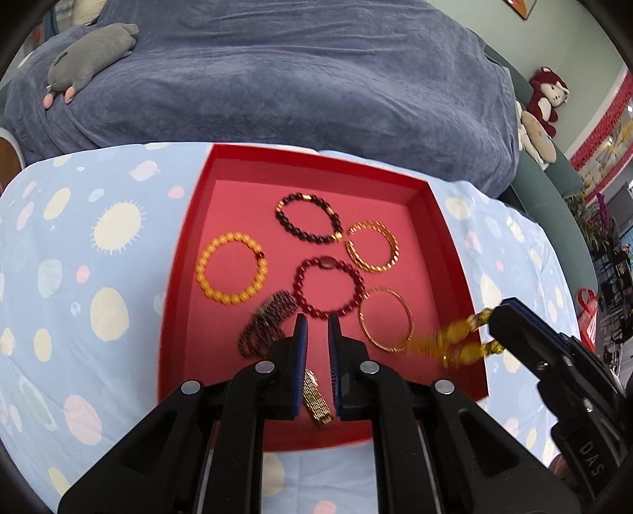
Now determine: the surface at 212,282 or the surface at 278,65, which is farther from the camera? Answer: Of the surface at 212,282 and the surface at 278,65, the more distant from the viewpoint is the surface at 278,65.
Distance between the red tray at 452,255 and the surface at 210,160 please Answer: The red tray at 452,255 and the surface at 210,160 are 9.7 in apart.
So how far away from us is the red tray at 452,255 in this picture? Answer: The photo places the red tray at 452,255 at a depth of 8.5 in.
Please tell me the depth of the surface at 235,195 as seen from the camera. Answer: The estimated depth of the surface at 235,195 from the camera is 9.2 in.
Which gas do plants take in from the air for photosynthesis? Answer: Carbon dioxide
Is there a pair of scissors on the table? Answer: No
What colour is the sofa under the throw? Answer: Green
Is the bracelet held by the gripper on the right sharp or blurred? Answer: Blurred
